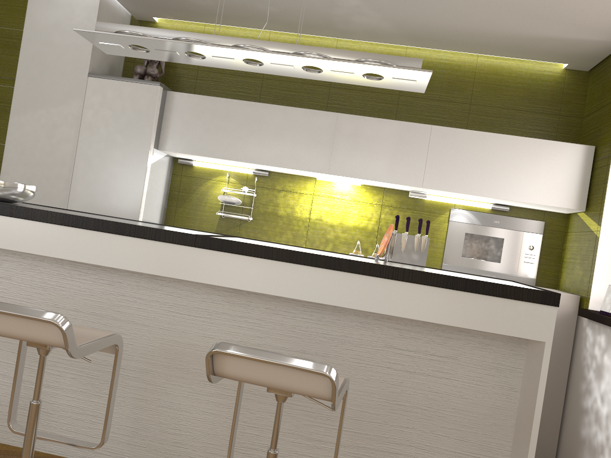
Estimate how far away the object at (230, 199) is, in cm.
397.4
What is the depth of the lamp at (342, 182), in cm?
397.0
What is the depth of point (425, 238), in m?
3.736
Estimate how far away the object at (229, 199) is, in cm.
397.3
